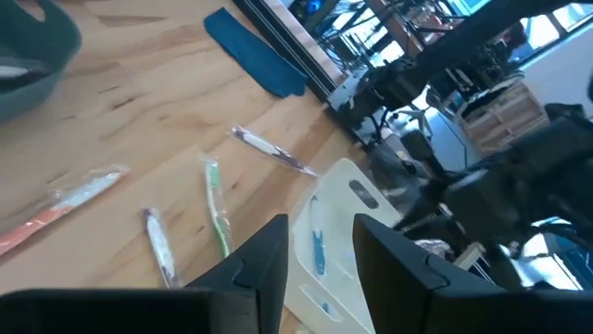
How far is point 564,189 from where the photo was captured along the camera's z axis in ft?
0.780

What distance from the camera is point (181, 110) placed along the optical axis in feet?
1.249

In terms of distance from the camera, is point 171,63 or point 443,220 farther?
point 171,63

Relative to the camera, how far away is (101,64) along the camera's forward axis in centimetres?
34.0

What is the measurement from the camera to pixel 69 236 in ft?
0.802

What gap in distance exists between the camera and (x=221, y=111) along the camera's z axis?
0.426 meters

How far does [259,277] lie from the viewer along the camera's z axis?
61 millimetres

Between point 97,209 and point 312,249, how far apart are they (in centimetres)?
25.0

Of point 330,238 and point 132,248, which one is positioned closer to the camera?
point 132,248

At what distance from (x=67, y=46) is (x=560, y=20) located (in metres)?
4.989

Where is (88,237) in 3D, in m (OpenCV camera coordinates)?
(-0.178, 0.057, 0.252)

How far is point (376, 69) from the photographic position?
60.6cm

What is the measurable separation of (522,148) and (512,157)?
1.1 cm

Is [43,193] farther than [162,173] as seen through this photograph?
No

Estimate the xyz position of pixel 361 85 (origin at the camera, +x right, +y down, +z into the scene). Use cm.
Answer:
(12.9, -17.2, 61.3)

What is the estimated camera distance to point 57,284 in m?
0.225

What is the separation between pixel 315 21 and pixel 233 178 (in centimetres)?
177.1
